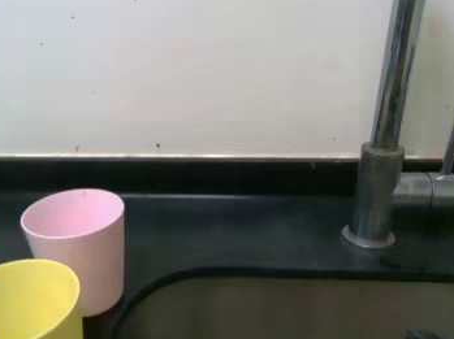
If the goal is to get the pink cup @ (78, 253) farther from the photo's vertical midline, should I tap its left or right side? Return JSON.

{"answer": "right"}

Cropping slivers off the image's lower edge, which object is lost sooner, the tap @ (398, 85) or the pink cup @ (78, 253)? Return JSON.

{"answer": "the pink cup"}

From the camera's view, which of left or right makes the statement 'the tap @ (398, 85) lies to the ___ of the pink cup @ (78, 253)' true? Return JSON.

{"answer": "right"}

Which vertical edge of the frame is not the closest one to the tap @ (398, 85), left or right? Return JSON.

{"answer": "left"}

